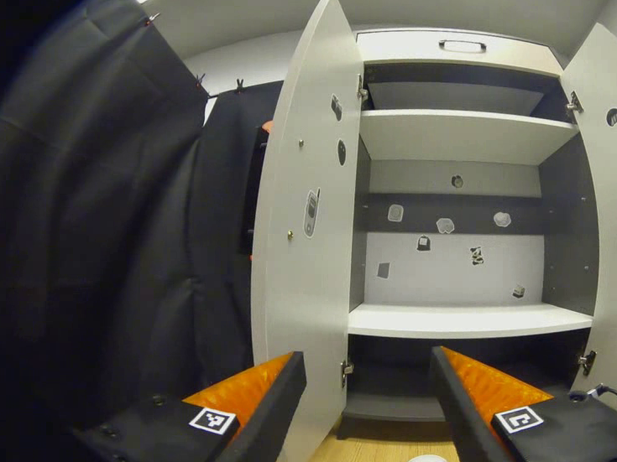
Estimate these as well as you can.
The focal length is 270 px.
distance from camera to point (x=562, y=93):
31.5 cm
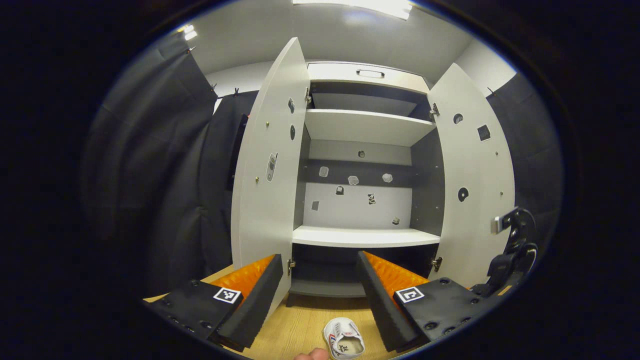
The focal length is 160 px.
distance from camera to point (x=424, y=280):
7.4 cm
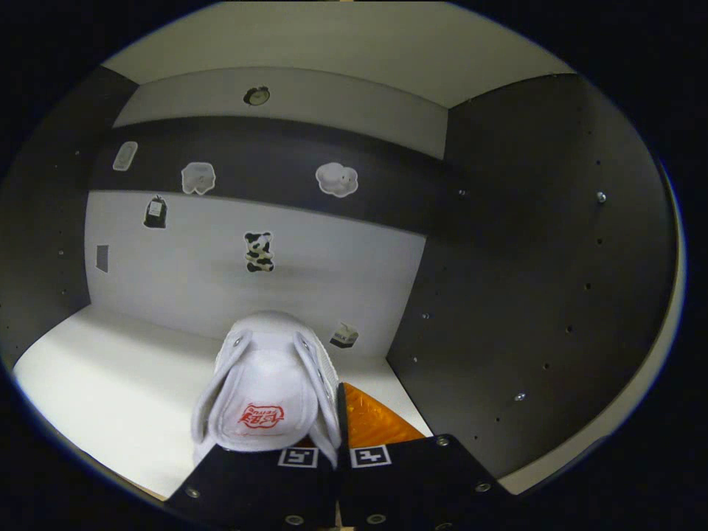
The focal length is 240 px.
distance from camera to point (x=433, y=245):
28.8 cm
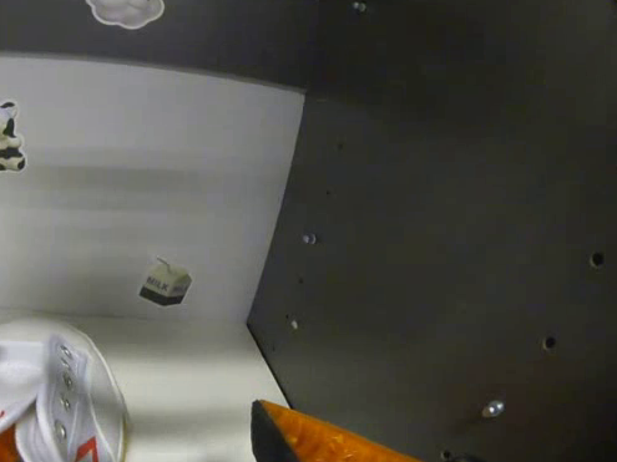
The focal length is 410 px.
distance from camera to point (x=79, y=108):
20.4 cm
